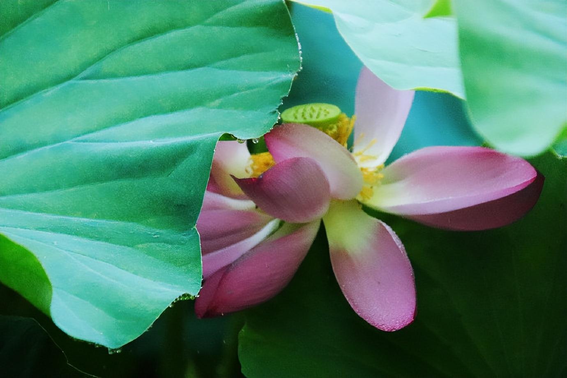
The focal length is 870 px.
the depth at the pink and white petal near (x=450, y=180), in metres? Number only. 0.453
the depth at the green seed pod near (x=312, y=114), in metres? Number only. 0.487
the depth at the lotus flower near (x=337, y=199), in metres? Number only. 0.478
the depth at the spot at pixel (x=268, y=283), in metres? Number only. 0.459
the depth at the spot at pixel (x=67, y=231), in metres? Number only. 0.406
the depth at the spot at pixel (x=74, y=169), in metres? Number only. 0.426
